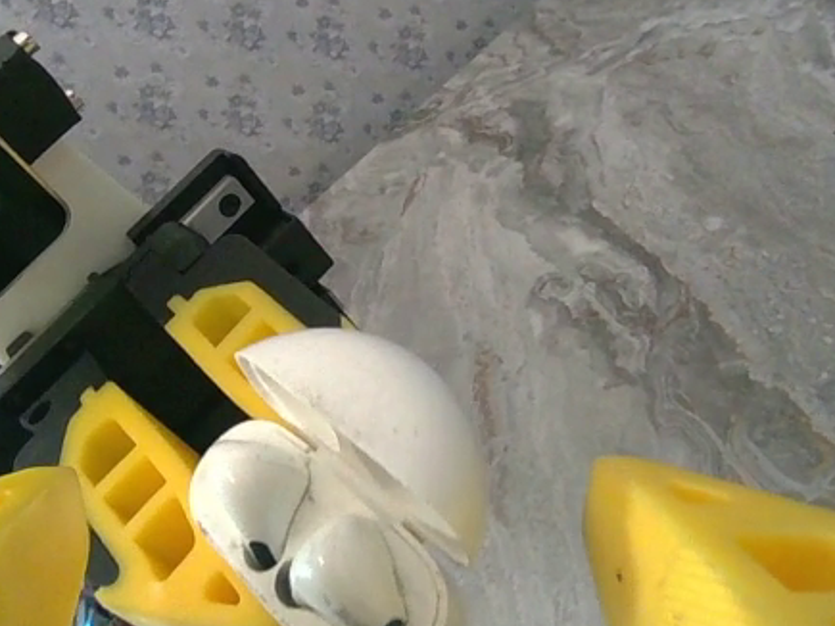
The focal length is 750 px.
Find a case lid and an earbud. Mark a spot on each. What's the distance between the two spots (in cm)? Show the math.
Case lid: at (356, 394), depth ≈ 10.1 cm
Earbud: at (344, 573), depth ≈ 9.9 cm
Offset across the image ≈ 2.3 cm
Depth offset = 10.1 - 9.9 = 0.2 cm
Total distance = √(offset across the image² + depth offset²) = √(2.3² + 0.2²) = 2.3 cm
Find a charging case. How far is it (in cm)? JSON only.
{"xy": [373, 442], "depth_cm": 9.6}
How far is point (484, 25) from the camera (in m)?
0.79
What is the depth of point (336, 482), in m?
0.11
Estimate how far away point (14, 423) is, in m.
0.16
